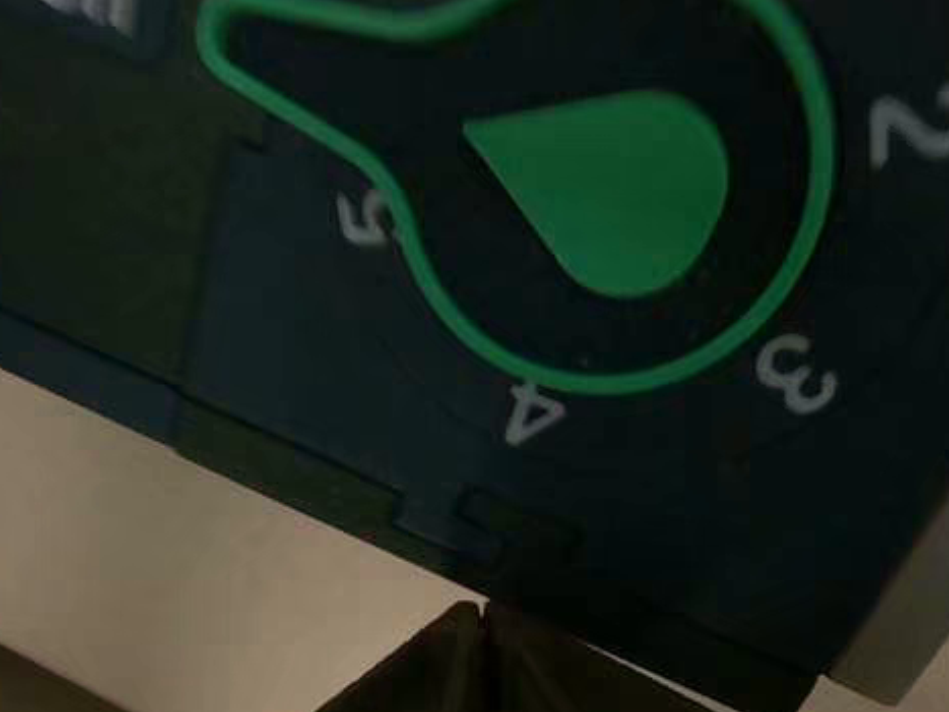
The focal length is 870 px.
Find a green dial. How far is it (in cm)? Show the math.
Pixel: (606, 188)
Endpoints: (524, 215), (728, 176)
Apparent size = √((728 - 524)² + (215 - 176)²) = 208 px
True size ≈ 1.9 cm
Distance = focal length × true size / apparent size = 870 × 1.9 / 208 = 7.9 cm
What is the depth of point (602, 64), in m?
0.079
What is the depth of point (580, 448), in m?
0.113
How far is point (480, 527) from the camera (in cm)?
12.1
